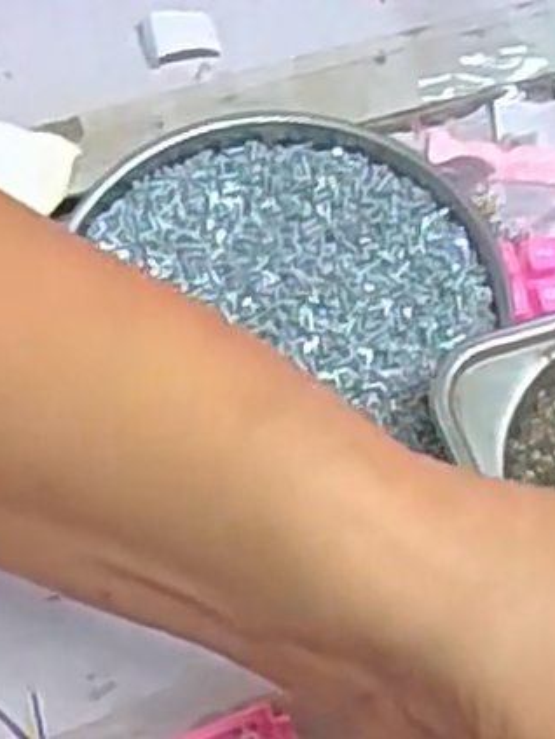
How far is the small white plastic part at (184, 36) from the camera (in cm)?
42.7
